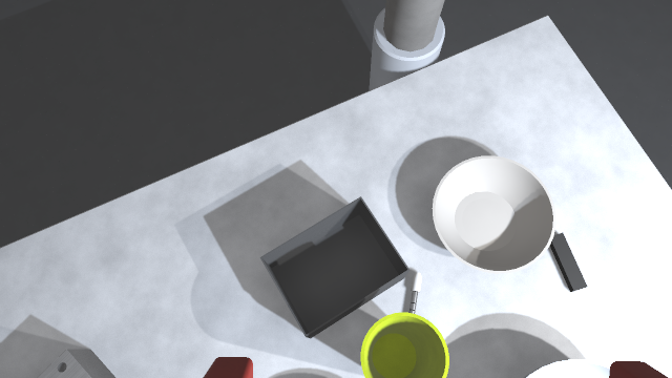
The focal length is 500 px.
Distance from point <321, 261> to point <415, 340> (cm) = 13
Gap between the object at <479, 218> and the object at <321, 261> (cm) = 5
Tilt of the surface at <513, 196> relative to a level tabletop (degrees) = 39
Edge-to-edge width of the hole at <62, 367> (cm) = 1
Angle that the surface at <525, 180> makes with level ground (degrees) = 62
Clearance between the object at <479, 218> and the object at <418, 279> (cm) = 4
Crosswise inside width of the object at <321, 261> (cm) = 9
